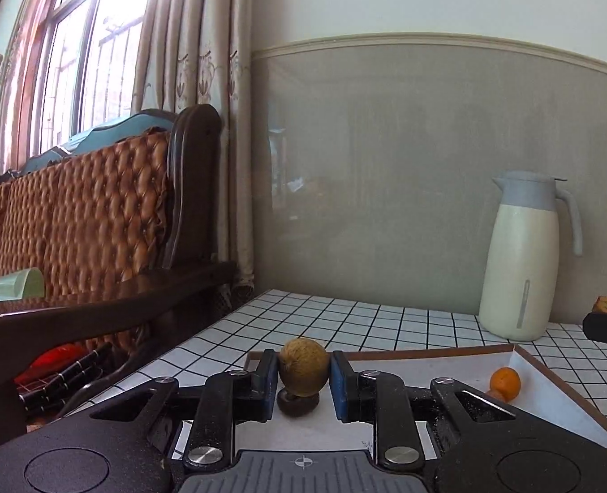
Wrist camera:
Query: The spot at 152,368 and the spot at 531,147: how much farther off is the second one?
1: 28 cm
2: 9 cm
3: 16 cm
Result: 3
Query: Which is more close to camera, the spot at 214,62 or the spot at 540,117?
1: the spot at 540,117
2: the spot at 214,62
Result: 1
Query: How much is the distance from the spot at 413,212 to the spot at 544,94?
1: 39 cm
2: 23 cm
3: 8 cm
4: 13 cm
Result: 1
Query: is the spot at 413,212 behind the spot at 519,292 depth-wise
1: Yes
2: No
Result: 1
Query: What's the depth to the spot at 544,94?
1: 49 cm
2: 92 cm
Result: 1
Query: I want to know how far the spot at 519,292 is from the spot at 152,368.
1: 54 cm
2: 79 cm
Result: 1
